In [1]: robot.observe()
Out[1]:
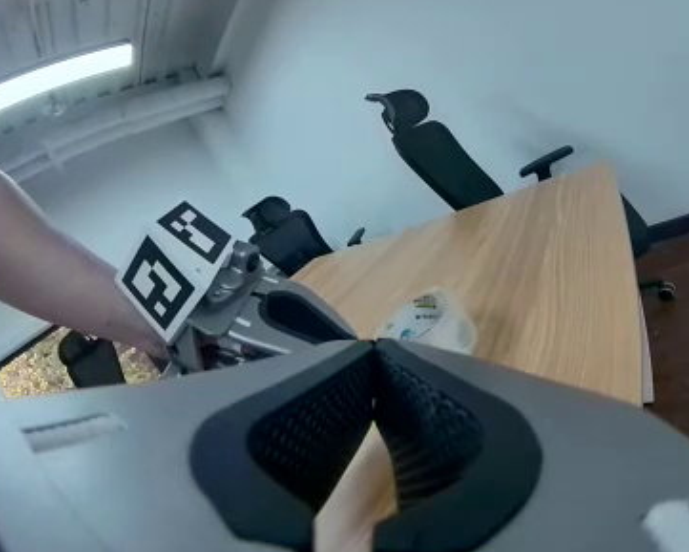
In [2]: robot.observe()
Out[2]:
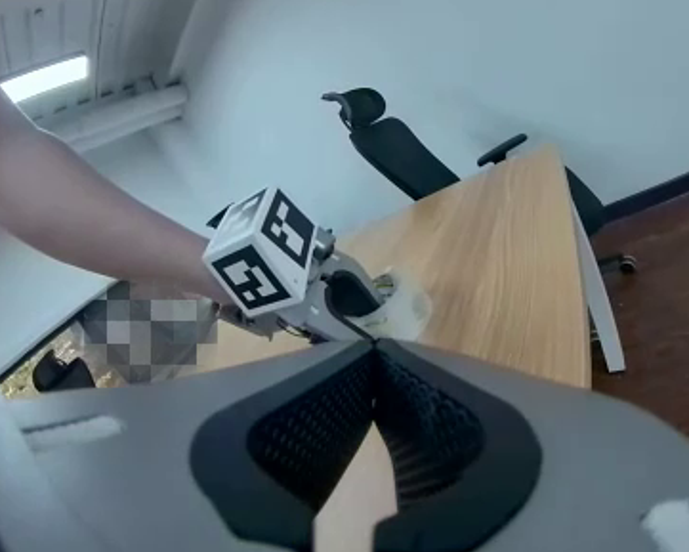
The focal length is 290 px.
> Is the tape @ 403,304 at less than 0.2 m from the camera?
no
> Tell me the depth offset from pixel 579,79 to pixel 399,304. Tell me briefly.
Close to -0.45 m.
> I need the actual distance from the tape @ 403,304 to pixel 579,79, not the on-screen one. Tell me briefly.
Best guess: 1.26 m.
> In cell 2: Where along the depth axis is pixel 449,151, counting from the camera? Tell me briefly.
Pixel 449,151 sits about 1.29 m away.
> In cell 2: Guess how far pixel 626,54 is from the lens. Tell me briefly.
It's about 0.58 m away.
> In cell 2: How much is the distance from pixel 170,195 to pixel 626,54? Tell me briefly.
Best guess: 3.33 m.
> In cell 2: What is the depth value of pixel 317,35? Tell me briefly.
Roughly 1.18 m.
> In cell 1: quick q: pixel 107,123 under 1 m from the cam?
no
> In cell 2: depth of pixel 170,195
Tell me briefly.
2.47 m or so.
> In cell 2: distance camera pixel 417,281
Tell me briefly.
0.41 m from the camera.
